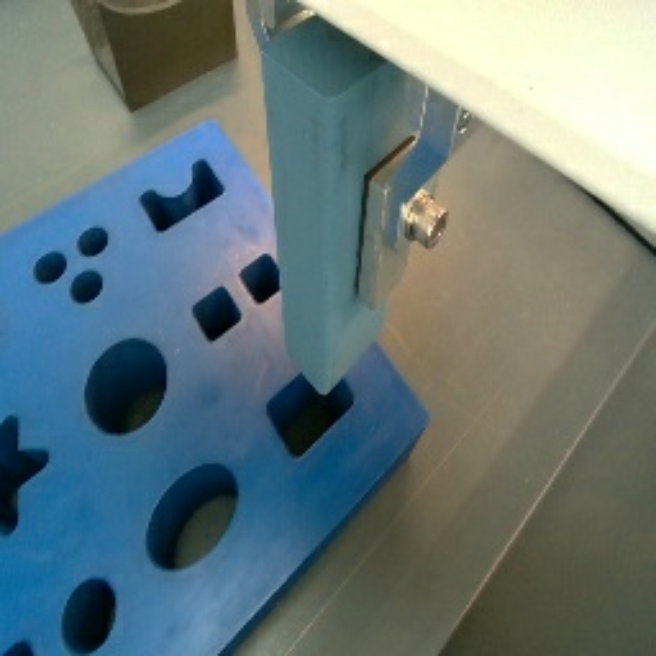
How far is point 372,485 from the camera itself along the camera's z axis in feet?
0.66

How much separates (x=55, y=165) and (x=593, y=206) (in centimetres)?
47.7

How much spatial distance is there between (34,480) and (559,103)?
0.23 m

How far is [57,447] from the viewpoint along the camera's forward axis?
0.654 ft

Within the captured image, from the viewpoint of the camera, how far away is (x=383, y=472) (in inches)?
8.06

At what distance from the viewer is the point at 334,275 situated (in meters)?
0.14

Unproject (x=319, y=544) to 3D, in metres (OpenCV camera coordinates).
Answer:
(-0.001, 0.076, 0.189)

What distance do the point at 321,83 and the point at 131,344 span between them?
17.6 centimetres

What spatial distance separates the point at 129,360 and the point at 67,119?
23.8 cm

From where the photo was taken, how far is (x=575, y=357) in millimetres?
296

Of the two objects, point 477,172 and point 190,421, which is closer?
point 190,421

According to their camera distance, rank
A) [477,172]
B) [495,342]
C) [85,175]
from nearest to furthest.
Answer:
[495,342]
[85,175]
[477,172]

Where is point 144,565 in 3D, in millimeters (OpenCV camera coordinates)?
(-80, 80, 181)

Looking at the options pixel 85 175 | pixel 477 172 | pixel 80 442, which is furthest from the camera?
pixel 477 172

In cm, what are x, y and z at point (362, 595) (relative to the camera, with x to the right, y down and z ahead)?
(2.4, 11.3, 22.6)

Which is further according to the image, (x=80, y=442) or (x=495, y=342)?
(x=495, y=342)

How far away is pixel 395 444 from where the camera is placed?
21.1cm

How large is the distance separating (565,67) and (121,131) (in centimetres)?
38.6

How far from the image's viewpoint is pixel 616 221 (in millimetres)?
354

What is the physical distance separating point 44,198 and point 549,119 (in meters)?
0.38

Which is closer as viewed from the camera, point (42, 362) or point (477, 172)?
point (42, 362)

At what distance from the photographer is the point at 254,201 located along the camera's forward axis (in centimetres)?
27.1

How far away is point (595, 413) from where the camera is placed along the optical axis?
0.913 feet
